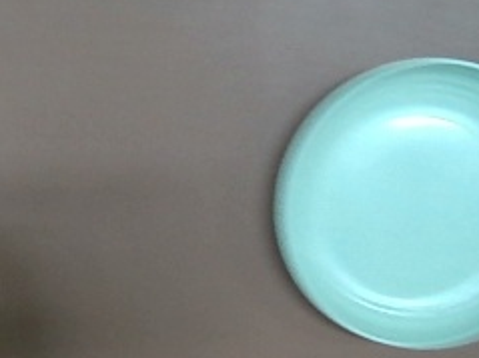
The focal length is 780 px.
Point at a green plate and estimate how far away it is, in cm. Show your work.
Position in the image: (429, 185)
Opposite edges: (429, 59), (429, 347)
Size in the image = 347 - 59 = 288 px
Real size: about 20.0 cm
Depth = focal length * real size / size in the image = 780 * 20.0 / 288 = 54.2 cm
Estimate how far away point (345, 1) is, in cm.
52.1
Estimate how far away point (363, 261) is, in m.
0.546
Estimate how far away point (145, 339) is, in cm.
57.7
